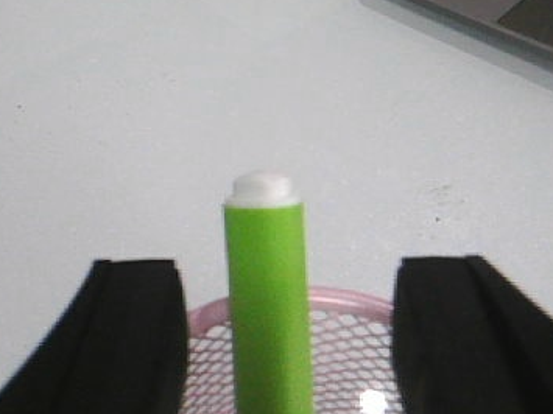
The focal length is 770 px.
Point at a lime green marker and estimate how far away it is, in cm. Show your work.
Position in the image: (264, 212)
Edge pixels: (233, 339), (309, 335)
Apparent size = √((309 − 233)² + (339 − 335)²) = 76 px
Physical size ≈ 1.1 cm
Distance from the camera = focal length × physical size ÷ apparent size = 770 × 1.1 ÷ 76 = 11.1 cm
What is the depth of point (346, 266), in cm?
28.7
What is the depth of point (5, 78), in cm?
36.5
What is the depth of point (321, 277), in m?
0.28
